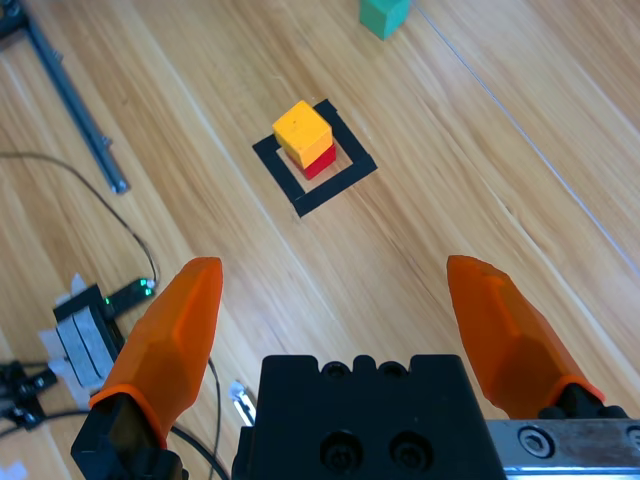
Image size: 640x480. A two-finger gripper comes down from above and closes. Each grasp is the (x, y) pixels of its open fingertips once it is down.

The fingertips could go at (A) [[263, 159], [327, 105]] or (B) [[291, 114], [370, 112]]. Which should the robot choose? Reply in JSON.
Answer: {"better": "A", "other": "slips"}

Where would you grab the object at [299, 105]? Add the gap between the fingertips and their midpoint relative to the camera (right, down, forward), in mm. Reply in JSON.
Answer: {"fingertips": [[276, 170], [332, 112]], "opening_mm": 82, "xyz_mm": [-15, -108, 393]}

